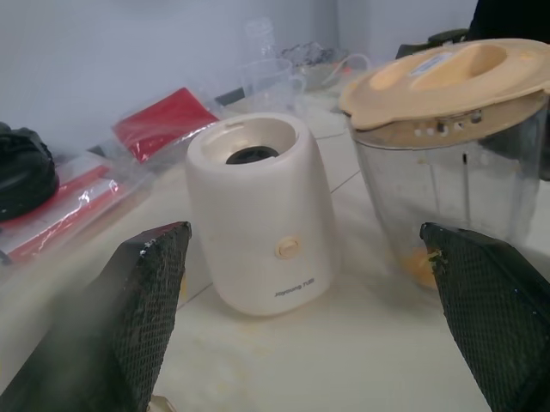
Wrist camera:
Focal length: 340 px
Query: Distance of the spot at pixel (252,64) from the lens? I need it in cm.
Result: 60.4 centimetres
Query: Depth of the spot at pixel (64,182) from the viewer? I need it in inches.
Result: 18.2 inches
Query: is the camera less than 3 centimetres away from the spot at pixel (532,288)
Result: No
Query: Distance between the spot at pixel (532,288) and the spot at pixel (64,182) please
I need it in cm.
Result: 52.9 centimetres
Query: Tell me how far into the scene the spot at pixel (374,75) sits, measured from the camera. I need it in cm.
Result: 23.1 centimetres
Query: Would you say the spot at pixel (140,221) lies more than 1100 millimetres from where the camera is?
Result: No
